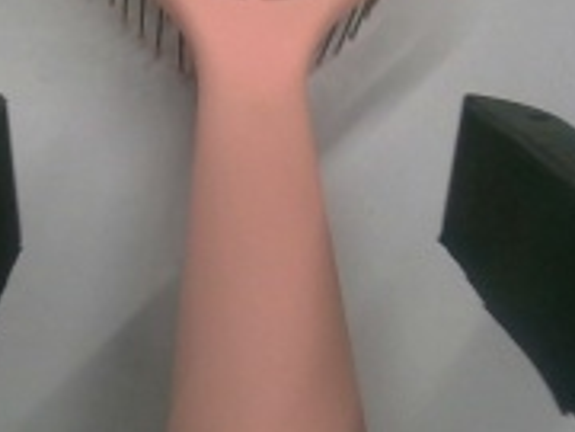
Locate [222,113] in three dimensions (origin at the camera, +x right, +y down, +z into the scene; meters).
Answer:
(-0.011, -0.017, 0.113)

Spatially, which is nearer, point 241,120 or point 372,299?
point 241,120

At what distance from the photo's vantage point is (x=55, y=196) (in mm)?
134

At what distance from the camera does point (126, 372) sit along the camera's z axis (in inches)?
4.75

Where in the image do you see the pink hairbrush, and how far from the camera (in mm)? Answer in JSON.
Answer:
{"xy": [257, 203], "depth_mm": 103}

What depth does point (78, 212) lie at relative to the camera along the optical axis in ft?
0.437

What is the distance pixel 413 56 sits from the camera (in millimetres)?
167

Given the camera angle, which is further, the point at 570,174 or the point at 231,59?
the point at 231,59

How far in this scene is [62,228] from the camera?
13.1cm

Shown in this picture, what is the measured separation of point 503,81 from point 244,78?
0.075 m

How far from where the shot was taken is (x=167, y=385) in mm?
121

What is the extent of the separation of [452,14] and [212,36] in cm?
7.7

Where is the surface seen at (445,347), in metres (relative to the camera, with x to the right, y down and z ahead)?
(0.029, 0.024, 0.134)

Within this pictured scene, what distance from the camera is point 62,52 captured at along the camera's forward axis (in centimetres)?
15.1

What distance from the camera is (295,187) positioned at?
107 millimetres

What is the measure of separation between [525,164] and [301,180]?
0.032 metres

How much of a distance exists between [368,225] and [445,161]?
0.024m

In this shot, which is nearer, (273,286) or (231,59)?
(273,286)
